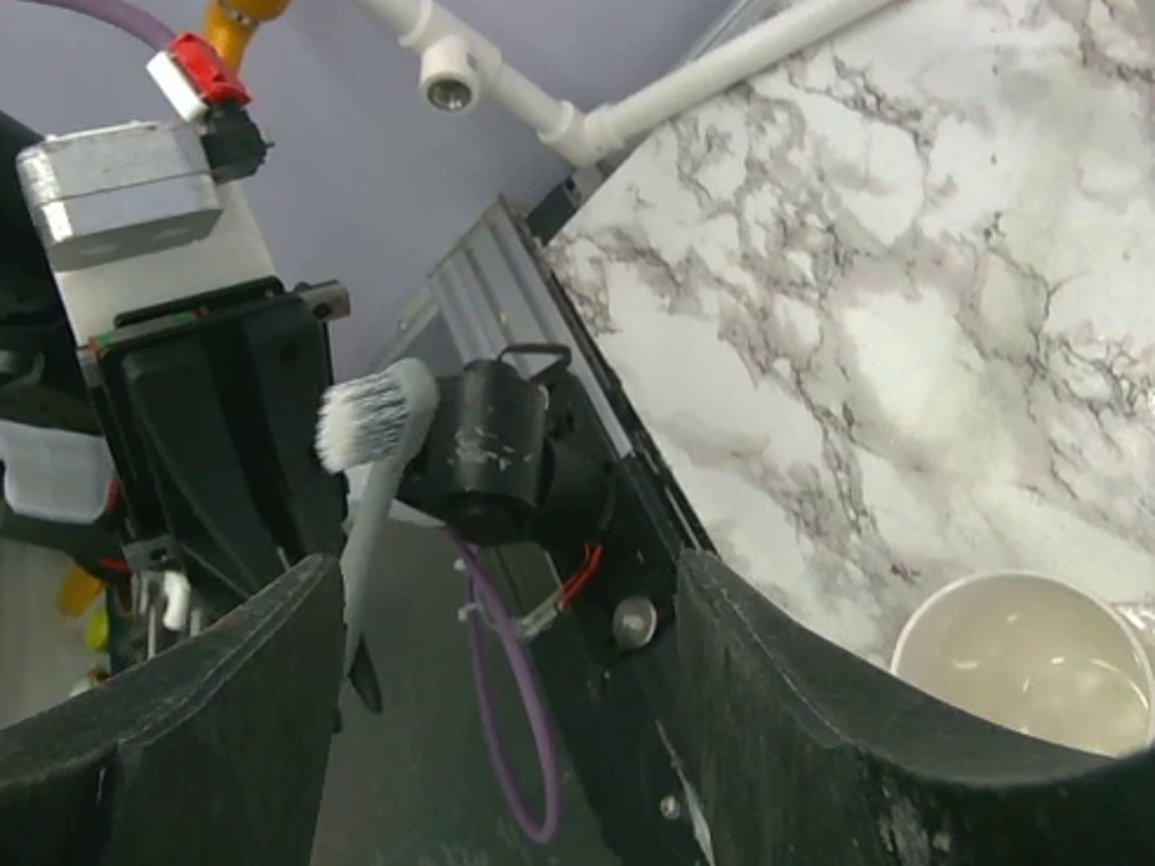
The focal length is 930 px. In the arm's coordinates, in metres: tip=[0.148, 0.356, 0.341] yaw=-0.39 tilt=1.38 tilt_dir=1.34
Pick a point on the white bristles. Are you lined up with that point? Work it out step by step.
White bristles: at (375, 415)
Going straight down, the gripper lands at: (1059, 759)
Gap right in the image ≈ -0.005 m
Gap up in the image ≈ 0.020 m
Image right, in the arm's axes = (cos(yaw), sin(yaw)) = (cos(-0.39), sin(-0.39)) = (0.925, -0.380)
Image up, in the arm's axes = (-sin(yaw), cos(yaw)) = (0.380, 0.925)
Move = gap right * image right + gap up * image up = -0.005 * (0.925, -0.380) + 0.020 * (0.380, 0.925) = (0.003, 0.020) m
Goal = tip + move = (0.148, 0.356) + (0.003, 0.020) = (0.151, 0.376) m
Distance to move = sqrt(0.003^2 + 0.020^2) = 0.02022 m
Lined up (within 0.02 m)? 0.02022 >= 0.02, so no
